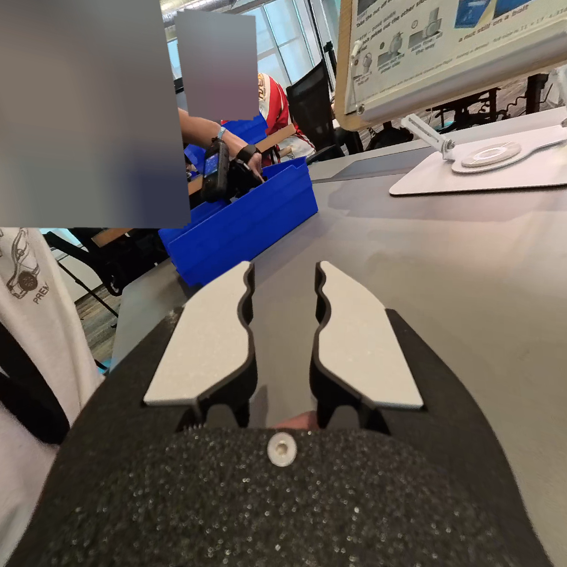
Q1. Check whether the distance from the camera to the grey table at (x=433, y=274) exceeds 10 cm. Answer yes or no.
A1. Yes.

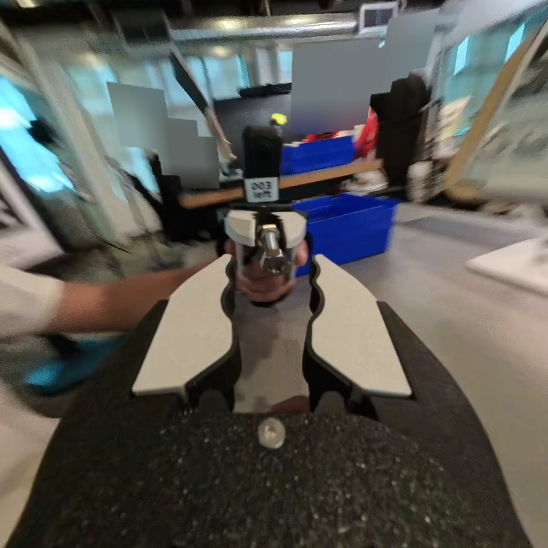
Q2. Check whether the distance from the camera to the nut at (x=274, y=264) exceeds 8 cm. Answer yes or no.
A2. Yes.

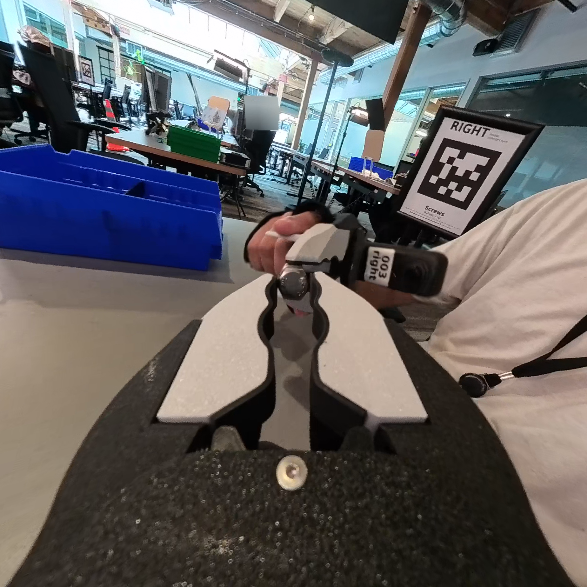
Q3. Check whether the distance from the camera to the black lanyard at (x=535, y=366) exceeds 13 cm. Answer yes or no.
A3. Yes.

